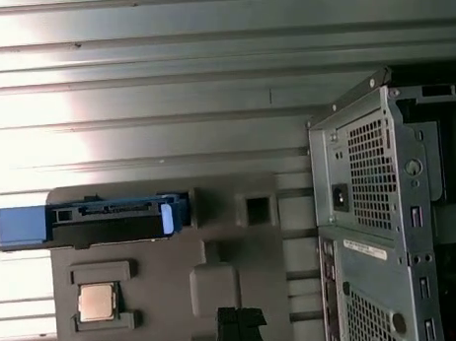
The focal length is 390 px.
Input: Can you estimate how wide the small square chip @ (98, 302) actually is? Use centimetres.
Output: The small square chip @ (98, 302): about 3.5 cm.
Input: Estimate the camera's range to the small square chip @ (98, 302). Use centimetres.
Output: About 35.5 cm from the camera.
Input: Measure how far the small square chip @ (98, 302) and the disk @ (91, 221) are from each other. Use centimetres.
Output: Looks like 16.5 cm.
